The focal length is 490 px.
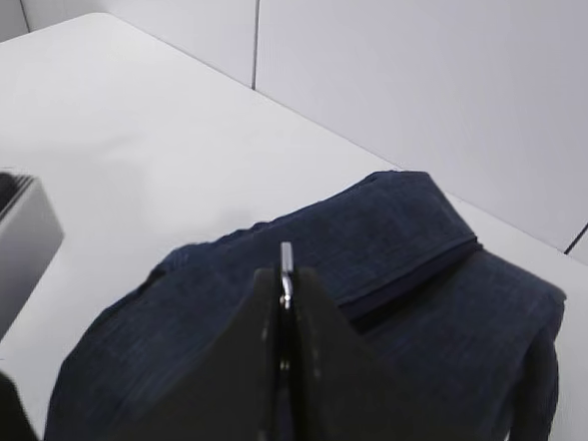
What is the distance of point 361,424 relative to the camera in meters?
0.063

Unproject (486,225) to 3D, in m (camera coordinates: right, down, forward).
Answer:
(0.199, 0.005, 0.511)

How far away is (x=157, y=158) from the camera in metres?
0.533

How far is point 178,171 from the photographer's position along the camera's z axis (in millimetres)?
522

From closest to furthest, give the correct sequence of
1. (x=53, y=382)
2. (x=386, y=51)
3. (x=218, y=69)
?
(x=53, y=382)
(x=386, y=51)
(x=218, y=69)

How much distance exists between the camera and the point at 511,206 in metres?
0.497

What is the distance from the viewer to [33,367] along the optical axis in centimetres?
36.1

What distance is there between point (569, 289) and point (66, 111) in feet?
1.857

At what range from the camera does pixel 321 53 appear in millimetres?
532

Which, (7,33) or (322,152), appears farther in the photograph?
(7,33)

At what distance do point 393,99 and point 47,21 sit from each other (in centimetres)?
69.0

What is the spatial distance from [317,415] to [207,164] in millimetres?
489

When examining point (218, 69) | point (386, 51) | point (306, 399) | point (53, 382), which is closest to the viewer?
point (306, 399)

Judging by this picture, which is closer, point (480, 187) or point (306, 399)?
point (306, 399)

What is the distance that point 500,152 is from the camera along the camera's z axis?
1.541 ft

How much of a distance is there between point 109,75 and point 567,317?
58.7cm

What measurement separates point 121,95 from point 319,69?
0.828 feet

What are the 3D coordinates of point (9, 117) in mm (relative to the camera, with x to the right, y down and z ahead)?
(-322, -117, 551)

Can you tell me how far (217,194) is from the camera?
0.506 m

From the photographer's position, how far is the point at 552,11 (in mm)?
376

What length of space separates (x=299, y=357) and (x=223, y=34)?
1.936ft

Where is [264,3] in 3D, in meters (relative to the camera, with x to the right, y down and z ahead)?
(-0.034, -0.244, 0.542)

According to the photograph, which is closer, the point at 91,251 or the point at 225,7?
the point at 91,251
